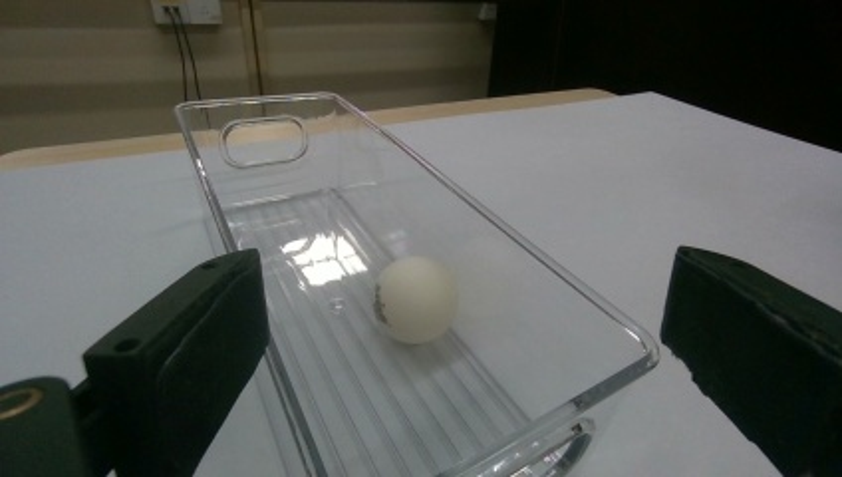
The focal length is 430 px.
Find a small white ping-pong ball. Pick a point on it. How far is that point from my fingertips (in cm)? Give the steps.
Where the fingertips would meet: at (457, 267), depth ≈ 11.4 cm
Small white ping-pong ball: at (416, 301), depth ≈ 18.9 cm
Ahead = object depth − fingertip depth = 18.9 − 11.4 = 7.5 cm
Right of the fingertips ≈ -1.2 cm
Down from the fingertips ≈ 2.0 cm
Total distance = √(ahead² + right² + down²) = √(7.5² + (-1.2)² + 2.0²) = 7.9 cm
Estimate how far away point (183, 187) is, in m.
0.32
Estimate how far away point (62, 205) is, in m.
0.29
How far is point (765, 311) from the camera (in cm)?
6.2
